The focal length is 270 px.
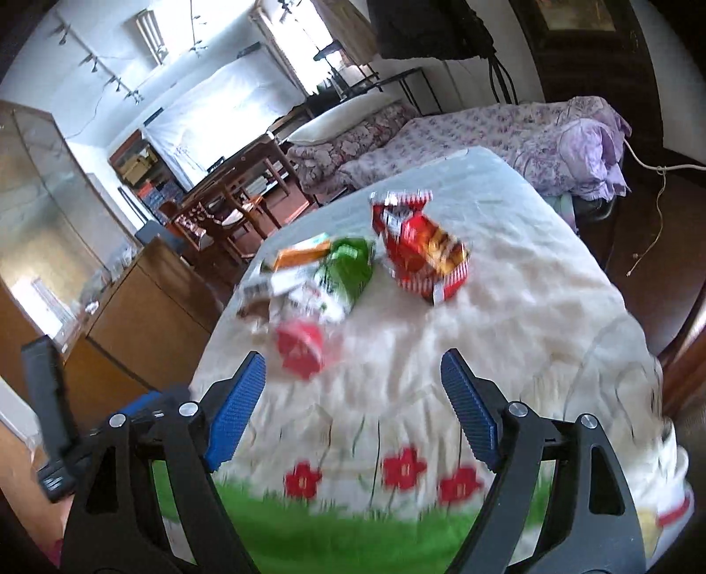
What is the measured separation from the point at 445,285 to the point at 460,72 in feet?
5.447

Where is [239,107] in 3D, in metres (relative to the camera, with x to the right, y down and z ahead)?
(-1.507, -2.308, 2.794)

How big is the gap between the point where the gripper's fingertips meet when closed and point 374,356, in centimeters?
8.2

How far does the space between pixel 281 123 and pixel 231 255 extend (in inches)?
89.73

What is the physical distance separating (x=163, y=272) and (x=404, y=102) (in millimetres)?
1776

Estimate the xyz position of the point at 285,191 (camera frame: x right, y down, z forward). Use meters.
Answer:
(-0.769, -1.020, 2.833)

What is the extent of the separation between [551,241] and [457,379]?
0.172 meters

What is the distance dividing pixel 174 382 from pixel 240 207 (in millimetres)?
964

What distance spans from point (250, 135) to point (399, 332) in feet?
12.081

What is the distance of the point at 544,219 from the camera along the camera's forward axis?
0.207m

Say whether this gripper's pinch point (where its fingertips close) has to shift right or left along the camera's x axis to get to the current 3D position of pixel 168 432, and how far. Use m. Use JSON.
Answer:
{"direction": "left", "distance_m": 0.054}

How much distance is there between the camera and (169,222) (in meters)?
1.296

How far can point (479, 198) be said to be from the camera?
277mm

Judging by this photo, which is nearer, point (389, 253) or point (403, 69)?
point (389, 253)

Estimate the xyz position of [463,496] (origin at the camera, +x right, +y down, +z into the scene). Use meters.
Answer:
(0.058, 0.114, 0.105)

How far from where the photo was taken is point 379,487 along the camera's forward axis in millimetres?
131

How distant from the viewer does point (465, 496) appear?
104 mm

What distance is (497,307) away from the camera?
0.177 meters

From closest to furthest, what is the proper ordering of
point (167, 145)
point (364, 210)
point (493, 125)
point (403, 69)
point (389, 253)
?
point (389, 253), point (364, 210), point (493, 125), point (403, 69), point (167, 145)

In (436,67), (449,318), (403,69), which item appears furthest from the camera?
(403,69)

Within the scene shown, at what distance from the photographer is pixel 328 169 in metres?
1.379

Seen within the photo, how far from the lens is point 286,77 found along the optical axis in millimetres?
2876

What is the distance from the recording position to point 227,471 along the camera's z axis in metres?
0.181

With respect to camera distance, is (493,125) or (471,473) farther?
(493,125)

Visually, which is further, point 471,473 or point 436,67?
point 436,67

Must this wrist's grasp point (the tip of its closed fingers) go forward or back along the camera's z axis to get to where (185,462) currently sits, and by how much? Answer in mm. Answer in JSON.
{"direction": "back", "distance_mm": 82}

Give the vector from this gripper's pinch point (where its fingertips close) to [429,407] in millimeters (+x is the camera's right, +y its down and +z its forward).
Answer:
(46, 42, 26)
